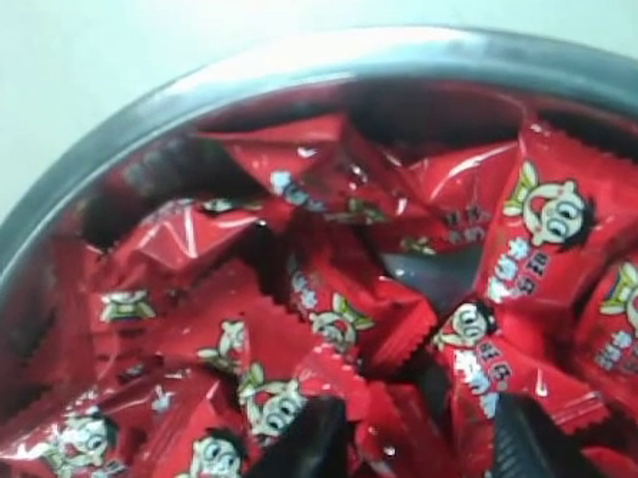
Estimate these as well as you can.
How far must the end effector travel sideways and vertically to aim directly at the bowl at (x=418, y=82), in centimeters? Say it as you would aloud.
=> Left: zero centimetres and up: six centimetres.
